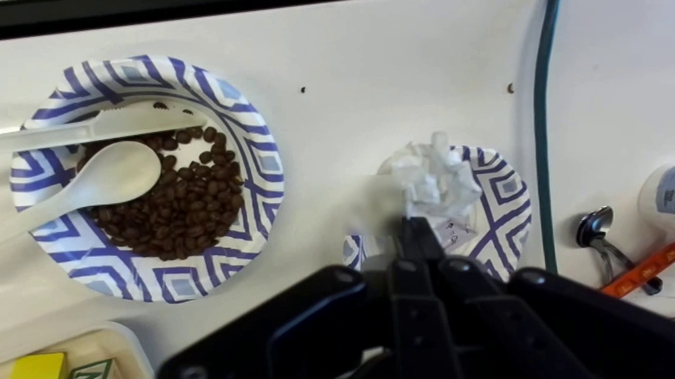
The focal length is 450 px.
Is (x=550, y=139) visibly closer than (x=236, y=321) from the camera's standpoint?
No

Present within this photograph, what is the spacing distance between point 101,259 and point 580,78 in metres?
0.37

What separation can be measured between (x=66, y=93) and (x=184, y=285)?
131 millimetres

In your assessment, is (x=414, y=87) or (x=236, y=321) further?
(x=414, y=87)

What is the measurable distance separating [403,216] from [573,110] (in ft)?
0.90

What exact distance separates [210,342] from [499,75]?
0.31m

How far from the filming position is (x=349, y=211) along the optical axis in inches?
13.56

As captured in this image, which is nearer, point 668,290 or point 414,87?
point 414,87

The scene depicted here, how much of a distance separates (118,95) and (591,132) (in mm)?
360

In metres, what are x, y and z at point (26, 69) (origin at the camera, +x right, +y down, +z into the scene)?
(-0.181, -0.070, 0.257)

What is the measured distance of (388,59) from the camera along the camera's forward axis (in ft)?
1.03

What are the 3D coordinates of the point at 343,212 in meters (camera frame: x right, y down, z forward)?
(0.004, 0.018, 0.343)

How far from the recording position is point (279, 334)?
0.10 m

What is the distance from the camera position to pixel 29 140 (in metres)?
0.24

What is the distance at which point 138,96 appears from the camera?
25.4 centimetres

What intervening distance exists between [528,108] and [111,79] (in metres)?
0.29

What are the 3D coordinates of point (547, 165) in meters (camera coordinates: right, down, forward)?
(0.170, -0.019, 0.371)

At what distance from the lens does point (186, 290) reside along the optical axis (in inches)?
11.13

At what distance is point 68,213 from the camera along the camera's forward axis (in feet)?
0.88

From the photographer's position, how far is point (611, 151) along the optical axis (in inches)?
15.59

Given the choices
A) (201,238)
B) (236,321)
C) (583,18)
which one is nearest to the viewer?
(236,321)

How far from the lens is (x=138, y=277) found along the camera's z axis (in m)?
0.28

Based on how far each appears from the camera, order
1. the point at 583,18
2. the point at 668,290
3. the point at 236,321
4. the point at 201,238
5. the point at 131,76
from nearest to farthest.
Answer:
the point at 236,321 < the point at 131,76 < the point at 201,238 < the point at 583,18 < the point at 668,290
